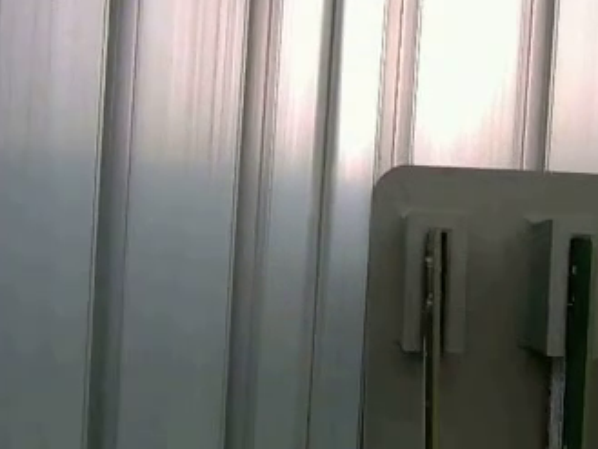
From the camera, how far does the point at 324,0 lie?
21.5 centimetres

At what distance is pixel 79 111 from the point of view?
0.219 metres

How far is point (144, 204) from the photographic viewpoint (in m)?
0.216

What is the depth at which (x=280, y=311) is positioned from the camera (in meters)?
0.210

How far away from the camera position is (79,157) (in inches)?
8.59

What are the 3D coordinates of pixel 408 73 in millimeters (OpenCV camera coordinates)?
(32, -44, 212)

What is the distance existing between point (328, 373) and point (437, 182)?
63 mm

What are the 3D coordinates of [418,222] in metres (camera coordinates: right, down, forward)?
(0.031, 0.000, 0.182)

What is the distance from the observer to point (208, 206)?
214 millimetres

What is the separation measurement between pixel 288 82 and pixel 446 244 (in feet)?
0.231

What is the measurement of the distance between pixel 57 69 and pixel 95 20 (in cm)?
1.8

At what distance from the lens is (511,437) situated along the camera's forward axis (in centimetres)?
19.2

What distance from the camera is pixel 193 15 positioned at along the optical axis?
21.8 centimetres

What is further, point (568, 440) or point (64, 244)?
point (64, 244)

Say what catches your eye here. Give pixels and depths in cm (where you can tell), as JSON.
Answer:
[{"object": "ribbed table", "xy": [89, 295], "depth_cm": 21.5}, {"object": "ram", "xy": [435, 366]}]

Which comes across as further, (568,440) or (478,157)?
(478,157)
